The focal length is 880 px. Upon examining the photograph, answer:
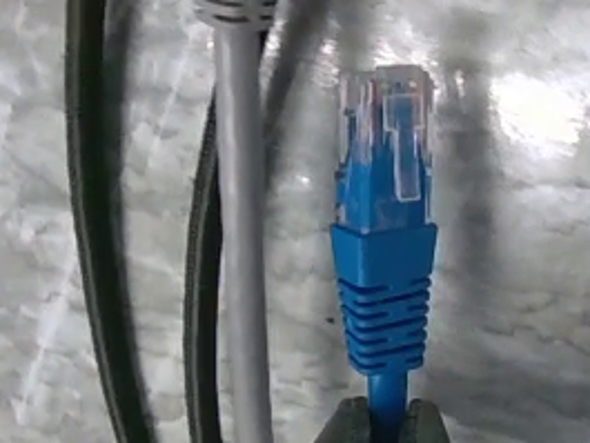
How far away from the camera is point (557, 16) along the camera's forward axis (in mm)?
117

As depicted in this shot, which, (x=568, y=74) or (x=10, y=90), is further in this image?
(x=10, y=90)

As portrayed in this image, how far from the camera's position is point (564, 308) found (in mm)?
133

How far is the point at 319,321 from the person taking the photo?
16.1 cm

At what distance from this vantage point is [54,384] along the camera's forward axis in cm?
21.3

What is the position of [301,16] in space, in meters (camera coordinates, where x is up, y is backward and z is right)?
(0.031, -0.139, 0.001)

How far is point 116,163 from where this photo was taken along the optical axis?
0.564 ft

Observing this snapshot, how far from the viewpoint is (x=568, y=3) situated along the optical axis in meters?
0.116

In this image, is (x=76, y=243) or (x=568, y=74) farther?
(x=76, y=243)

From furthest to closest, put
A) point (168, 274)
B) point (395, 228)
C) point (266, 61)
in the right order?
1. point (168, 274)
2. point (266, 61)
3. point (395, 228)

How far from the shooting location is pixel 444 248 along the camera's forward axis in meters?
0.141

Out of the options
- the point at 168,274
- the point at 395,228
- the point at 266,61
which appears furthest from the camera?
the point at 168,274

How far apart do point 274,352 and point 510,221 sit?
0.059 m

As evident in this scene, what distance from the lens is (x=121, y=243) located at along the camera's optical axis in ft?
0.594

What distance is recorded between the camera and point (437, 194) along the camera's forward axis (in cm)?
13.8

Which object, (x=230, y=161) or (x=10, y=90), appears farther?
(x=10, y=90)

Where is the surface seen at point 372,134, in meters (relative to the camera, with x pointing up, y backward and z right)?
(0.011, -0.117, 0.010)

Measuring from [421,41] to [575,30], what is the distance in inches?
0.90

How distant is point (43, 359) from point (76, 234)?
0.046 m

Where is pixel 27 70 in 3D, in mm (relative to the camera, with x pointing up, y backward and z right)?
(28, -176, -49)

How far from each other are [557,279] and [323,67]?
49 millimetres

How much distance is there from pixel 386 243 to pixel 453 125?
0.079ft

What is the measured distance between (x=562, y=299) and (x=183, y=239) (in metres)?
0.074
